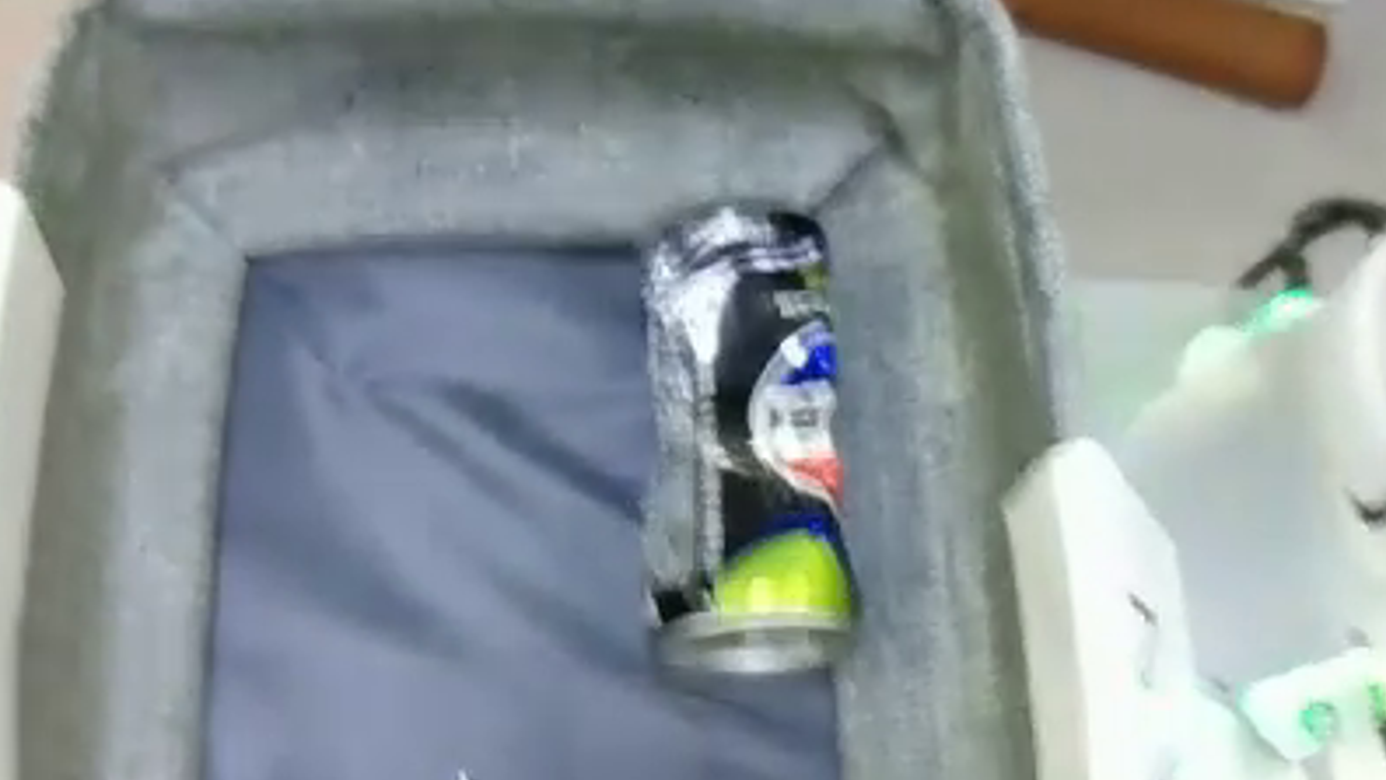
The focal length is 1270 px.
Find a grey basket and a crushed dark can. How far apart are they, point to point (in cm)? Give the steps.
Grey basket: at (509, 8), depth ≈ 28.7 cm
Crushed dark can: at (743, 463), depth ≈ 29.3 cm
Offset across the image ≈ 12.5 cm
Depth offset = 29.3 - 28.7 = 0.6 cm
Straight-line distance = √(offset across the image² + depth offset²) = √(12.5² + 0.6²) = 12.5 cm
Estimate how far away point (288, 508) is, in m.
0.314
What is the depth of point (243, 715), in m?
0.297
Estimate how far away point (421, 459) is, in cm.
32.3
